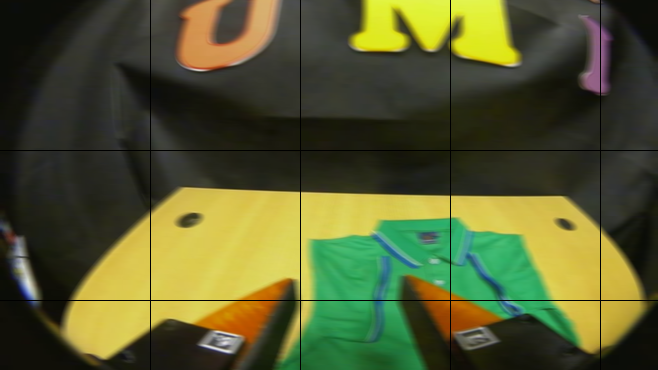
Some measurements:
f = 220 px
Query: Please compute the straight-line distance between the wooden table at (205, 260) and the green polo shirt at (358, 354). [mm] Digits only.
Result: 279
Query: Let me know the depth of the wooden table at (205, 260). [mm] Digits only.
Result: 291
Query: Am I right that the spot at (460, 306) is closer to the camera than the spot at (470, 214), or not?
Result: yep
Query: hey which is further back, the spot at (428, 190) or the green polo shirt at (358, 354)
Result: spot at (428, 190)
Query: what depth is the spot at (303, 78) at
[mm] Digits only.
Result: 358
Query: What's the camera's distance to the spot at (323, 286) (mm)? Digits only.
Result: 232
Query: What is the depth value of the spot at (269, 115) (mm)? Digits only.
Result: 403
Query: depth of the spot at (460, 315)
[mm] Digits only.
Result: 74
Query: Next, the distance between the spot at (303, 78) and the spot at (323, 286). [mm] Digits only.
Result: 390
